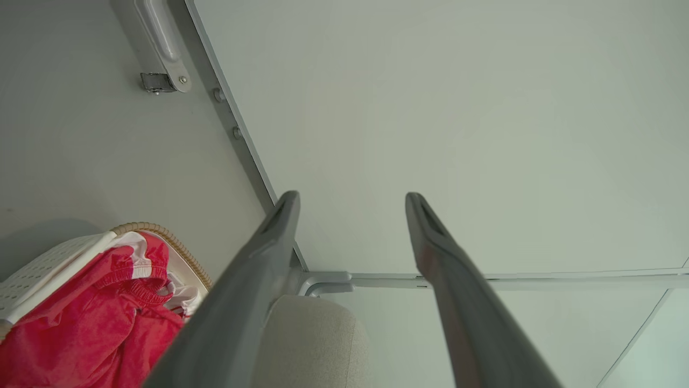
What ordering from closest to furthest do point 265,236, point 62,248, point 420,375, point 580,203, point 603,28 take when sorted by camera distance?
point 265,236, point 62,248, point 603,28, point 580,203, point 420,375

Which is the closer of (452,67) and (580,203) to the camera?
(452,67)

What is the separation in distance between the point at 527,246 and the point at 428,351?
73.0 centimetres

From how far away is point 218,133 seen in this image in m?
0.698

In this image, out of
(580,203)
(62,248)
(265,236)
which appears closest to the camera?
(265,236)

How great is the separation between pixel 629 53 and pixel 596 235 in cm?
46.4

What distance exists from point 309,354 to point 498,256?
604 mm

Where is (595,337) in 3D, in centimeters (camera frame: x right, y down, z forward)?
(90.4, 54.8, 88.9)

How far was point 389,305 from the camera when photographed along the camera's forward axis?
1015 millimetres

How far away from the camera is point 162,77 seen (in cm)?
48.7

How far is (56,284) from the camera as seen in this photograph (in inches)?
9.11

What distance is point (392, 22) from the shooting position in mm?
494

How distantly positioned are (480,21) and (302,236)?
2.424 feet

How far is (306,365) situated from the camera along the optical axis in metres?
0.539

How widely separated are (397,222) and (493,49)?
1.591 ft

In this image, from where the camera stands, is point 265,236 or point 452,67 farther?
point 452,67

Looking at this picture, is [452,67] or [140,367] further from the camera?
[452,67]

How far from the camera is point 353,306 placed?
1.059 metres

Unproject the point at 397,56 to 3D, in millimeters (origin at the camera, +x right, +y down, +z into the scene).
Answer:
(107, -261, 526)

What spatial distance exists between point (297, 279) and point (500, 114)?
0.833 m

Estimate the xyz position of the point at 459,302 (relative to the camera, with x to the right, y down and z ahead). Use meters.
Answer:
(0.029, 0.030, 0.066)

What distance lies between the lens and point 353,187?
0.731 metres

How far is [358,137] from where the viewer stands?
0.644 meters
